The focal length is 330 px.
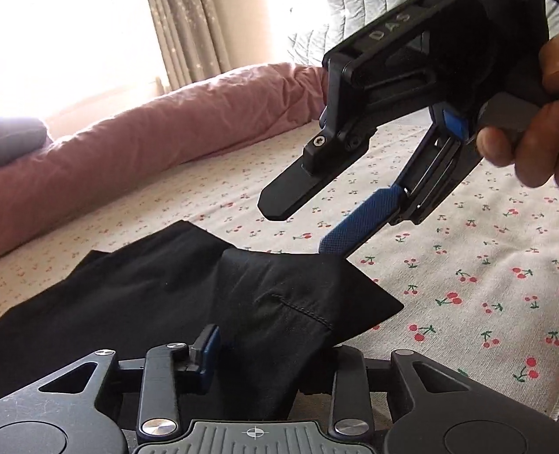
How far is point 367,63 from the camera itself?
0.278 feet

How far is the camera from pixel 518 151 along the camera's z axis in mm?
101

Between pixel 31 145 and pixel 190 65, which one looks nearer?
pixel 31 145

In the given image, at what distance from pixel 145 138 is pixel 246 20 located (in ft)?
6.736

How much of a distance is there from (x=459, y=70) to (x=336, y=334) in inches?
3.98

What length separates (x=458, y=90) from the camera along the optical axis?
0.099 metres

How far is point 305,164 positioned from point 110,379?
9.0cm

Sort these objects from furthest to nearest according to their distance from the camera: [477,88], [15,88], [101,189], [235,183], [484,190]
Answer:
[15,88] > [101,189] > [235,183] > [484,190] > [477,88]

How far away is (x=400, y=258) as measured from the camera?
0.245 meters

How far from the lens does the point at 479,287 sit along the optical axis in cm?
19.3

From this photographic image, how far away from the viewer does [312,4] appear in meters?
1.501

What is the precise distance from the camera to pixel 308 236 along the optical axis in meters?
0.308

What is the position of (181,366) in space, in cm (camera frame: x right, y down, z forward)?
(-3.0, 4.3, 9.2)

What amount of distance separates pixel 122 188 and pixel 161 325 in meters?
0.537

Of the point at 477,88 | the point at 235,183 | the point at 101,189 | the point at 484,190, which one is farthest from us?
the point at 101,189

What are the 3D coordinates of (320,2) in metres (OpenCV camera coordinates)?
(0.238, -1.198, 1.446)

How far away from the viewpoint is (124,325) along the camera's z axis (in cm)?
19.9

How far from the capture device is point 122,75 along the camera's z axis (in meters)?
2.153

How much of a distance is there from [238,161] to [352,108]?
607 mm

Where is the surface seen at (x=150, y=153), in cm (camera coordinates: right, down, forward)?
(-28.0, -16.5, 66.9)

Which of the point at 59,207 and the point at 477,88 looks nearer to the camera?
the point at 477,88

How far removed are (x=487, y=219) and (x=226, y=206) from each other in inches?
12.21

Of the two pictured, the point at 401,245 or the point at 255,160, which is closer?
the point at 401,245
